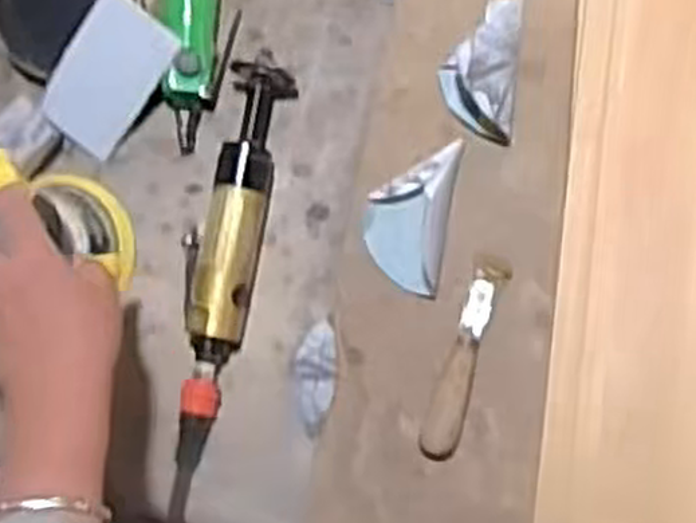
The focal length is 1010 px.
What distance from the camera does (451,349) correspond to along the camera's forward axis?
2.362 ft

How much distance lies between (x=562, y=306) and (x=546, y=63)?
203mm

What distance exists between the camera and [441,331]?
727 mm

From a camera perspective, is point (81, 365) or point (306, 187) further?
point (306, 187)

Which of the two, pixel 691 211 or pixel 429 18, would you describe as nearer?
pixel 691 211

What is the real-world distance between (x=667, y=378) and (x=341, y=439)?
237 mm

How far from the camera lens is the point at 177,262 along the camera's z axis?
79.0 centimetres

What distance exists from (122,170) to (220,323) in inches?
6.23

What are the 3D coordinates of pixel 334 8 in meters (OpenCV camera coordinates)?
(-0.008, -0.195, 0.814)

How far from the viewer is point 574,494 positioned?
63.3cm

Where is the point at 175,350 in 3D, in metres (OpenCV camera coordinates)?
(-0.128, 0.068, 0.775)

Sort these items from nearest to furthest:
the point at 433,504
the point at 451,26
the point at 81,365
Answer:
the point at 81,365 → the point at 433,504 → the point at 451,26

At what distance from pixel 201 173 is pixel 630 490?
1.325 ft

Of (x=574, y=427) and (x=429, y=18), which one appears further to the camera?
(x=429, y=18)

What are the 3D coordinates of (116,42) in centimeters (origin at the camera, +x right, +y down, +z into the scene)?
(-17.1, -16.2, 80.4)

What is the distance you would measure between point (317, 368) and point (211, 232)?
12.7 cm

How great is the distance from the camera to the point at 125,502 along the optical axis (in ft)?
2.48

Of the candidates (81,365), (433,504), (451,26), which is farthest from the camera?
(451,26)

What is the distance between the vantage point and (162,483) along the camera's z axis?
74.9 cm

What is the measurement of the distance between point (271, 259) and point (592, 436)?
0.927 ft

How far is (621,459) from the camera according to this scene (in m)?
0.64

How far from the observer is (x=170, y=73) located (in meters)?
0.80

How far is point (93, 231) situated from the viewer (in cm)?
78.9
